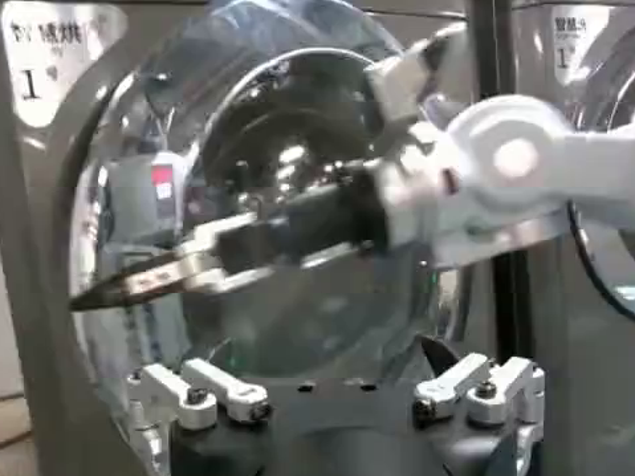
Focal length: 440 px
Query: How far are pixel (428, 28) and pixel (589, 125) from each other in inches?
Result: approx. 12.8 inches
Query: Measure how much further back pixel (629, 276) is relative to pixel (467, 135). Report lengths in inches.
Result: approx. 19.1 inches
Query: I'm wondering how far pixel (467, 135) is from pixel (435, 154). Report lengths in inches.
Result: approx. 1.0 inches
